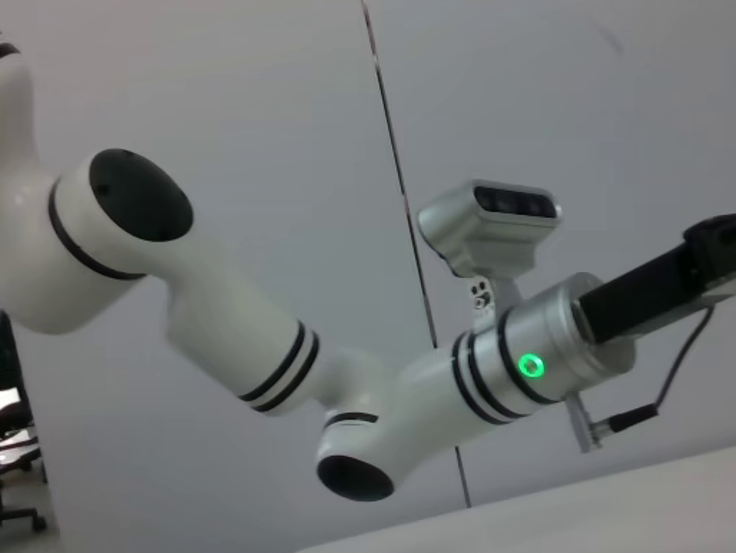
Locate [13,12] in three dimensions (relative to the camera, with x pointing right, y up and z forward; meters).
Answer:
(-0.327, 0.245, 0.824)

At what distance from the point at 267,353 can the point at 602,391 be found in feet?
1.526

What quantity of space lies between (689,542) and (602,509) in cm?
11.4

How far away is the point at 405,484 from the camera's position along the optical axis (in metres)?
0.868

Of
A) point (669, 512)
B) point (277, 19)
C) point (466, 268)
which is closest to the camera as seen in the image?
point (466, 268)

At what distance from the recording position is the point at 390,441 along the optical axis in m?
0.541

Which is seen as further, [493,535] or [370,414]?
[493,535]

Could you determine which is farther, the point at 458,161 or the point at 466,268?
the point at 458,161

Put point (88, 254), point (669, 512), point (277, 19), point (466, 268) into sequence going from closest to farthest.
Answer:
point (88, 254), point (466, 268), point (669, 512), point (277, 19)

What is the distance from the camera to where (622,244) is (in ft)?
2.818

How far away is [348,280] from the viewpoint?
855 millimetres

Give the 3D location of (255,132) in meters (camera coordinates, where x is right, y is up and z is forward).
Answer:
(-0.108, 0.139, 0.841)

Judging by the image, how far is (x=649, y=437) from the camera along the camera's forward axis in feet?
2.861

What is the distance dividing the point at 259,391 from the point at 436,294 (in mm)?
361

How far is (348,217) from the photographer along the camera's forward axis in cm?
85.0

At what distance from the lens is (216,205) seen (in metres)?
0.845

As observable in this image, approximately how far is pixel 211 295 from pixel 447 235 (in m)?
0.147

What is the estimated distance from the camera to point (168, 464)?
0.860 m

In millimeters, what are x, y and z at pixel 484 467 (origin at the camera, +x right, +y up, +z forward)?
(117, -192, 870)

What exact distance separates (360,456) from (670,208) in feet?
1.570

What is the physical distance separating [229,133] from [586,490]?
18.99 inches

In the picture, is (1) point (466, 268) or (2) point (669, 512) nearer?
(1) point (466, 268)

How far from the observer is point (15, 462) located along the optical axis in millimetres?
4245
